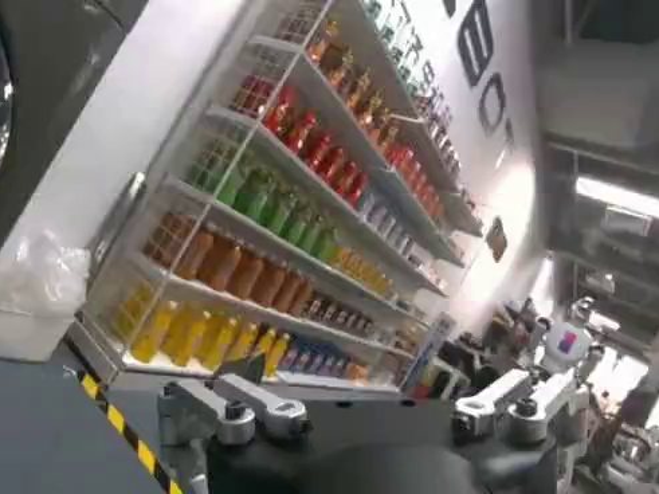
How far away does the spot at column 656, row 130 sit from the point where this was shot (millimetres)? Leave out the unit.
3285
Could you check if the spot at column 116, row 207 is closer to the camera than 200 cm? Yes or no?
yes
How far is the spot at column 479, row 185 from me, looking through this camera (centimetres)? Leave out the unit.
355.6
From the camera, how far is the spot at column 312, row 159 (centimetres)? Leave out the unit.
171.0
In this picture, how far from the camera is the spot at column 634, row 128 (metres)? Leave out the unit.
3.257
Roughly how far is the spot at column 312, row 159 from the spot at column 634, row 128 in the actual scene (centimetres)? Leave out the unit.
292.0
